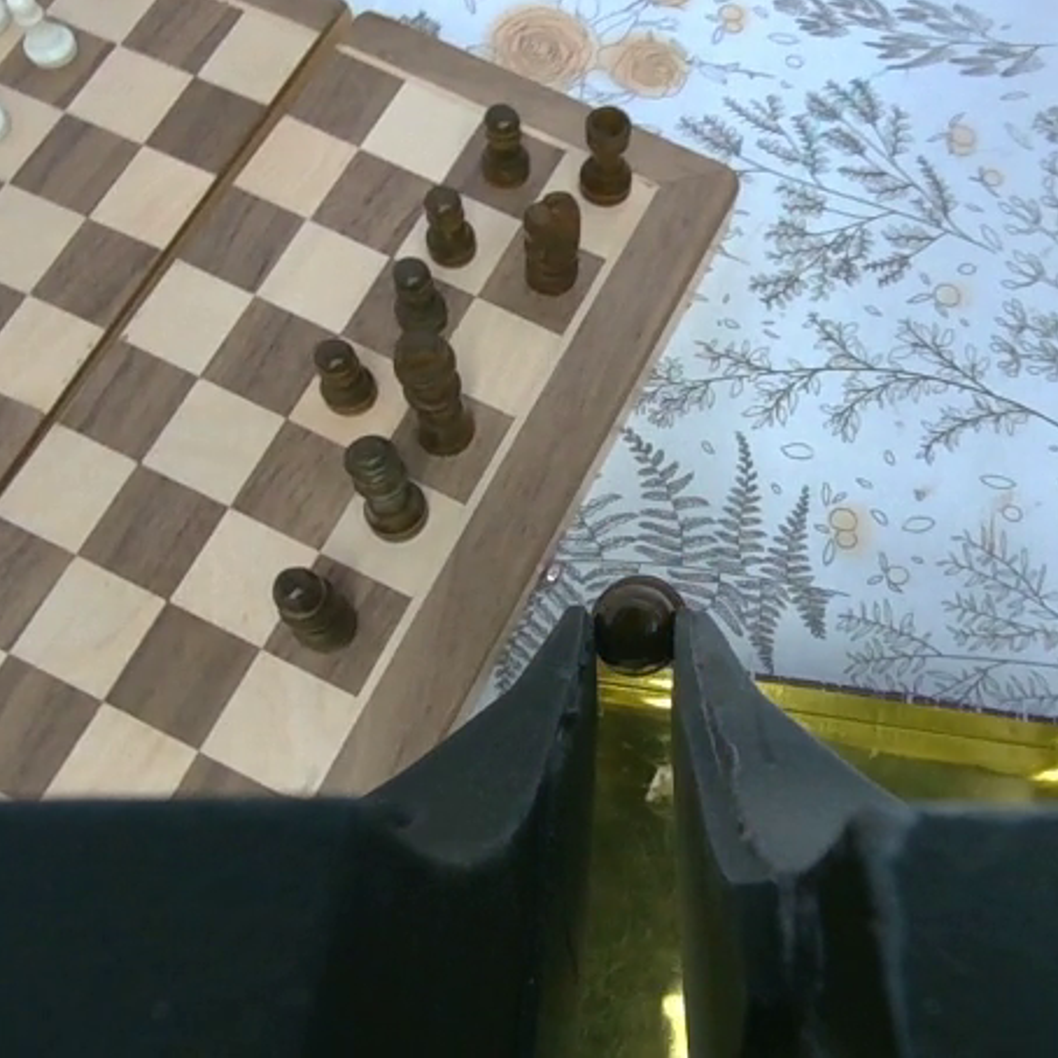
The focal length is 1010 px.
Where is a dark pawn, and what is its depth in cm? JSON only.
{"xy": [322, 616], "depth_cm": 25.2}
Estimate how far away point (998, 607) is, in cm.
31.8
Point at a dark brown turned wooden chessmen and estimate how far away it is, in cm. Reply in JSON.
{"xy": [609, 127], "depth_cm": 30.0}
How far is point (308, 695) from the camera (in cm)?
27.2
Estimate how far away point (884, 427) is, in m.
0.335
